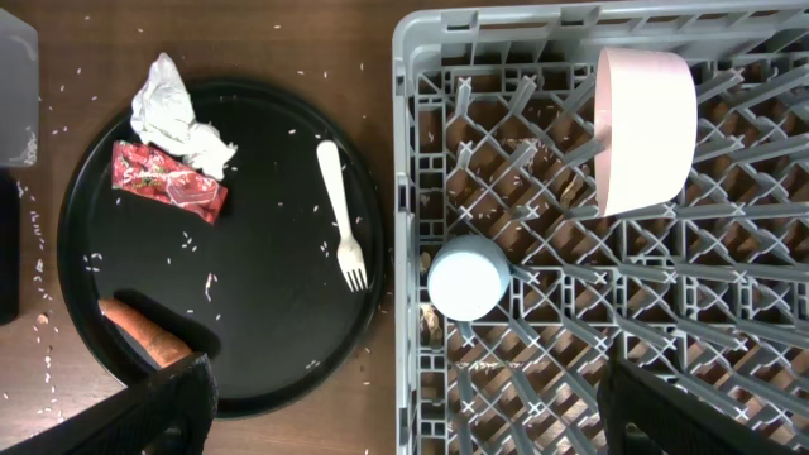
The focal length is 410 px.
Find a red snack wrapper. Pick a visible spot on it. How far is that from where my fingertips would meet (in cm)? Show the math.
Where the fingertips would meet: pixel (400, 377), depth ~ 9.5 cm
Red snack wrapper: pixel (147, 175), depth ~ 44.8 cm
Ahead = object depth - fingertip depth = 44.8 - 9.5 = 35.3 cm
Right of the fingertips ~ -27.9 cm
Down from the fingertips ~ -9.2 cm
Distance = sqrt(ahead**2 + right**2 + down**2) = sqrt(35.3**2 + (-27.9)**2 + (-9.2)**2) = 45.9 cm
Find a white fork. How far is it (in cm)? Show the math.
Pixel: (349, 252)
Edges: (323, 142), (358, 290)
Span in pixels = sqrt((358 - 323)**2 + (290 - 142)**2) = 152 px
Real span ~ 15.9 cm
Distance from the camera = focal length * real span / span in pixels = 410 * 15.9 / 152 = 42.9 cm
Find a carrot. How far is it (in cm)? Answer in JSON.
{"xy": [167, 349], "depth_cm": 42.3}
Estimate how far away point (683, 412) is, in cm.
6.7
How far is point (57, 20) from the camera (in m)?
0.478
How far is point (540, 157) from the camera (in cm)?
41.7
